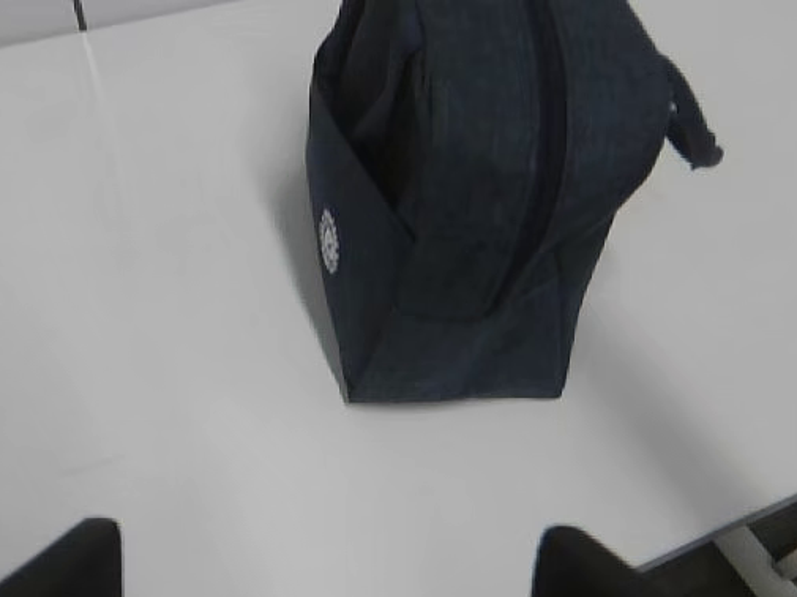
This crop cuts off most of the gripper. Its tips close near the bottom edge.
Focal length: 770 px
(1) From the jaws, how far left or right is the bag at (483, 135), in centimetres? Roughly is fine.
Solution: right 6 centimetres
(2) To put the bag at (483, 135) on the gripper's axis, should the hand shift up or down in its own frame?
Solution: up
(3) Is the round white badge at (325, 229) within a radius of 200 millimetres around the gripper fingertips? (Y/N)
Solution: N
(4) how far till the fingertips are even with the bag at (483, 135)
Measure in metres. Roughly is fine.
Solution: 0.22 metres
